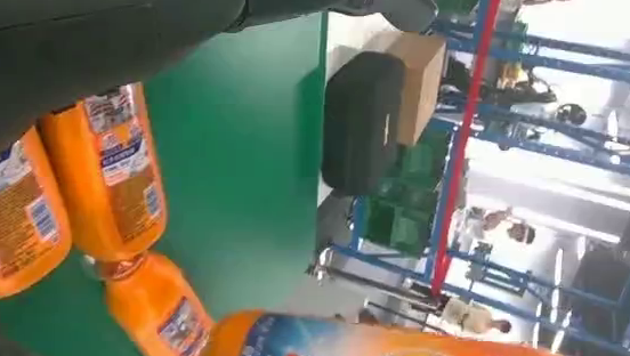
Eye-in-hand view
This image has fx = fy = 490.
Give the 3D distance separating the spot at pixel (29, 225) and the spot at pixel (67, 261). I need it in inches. 5.0 inches
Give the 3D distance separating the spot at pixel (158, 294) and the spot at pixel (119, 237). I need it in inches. 3.5 inches
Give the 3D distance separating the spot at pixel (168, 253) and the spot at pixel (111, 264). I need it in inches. 6.0 inches
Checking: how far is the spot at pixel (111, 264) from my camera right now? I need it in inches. 17.4 inches
